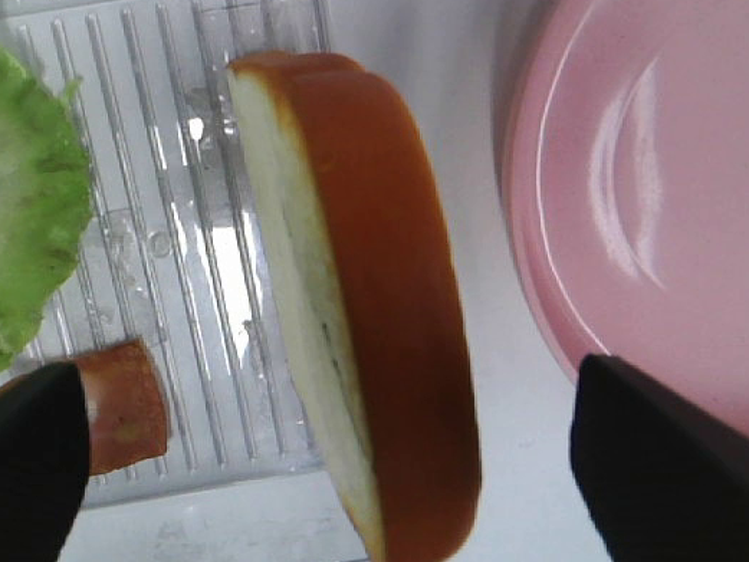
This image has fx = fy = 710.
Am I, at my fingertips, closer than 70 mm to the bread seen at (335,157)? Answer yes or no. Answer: yes
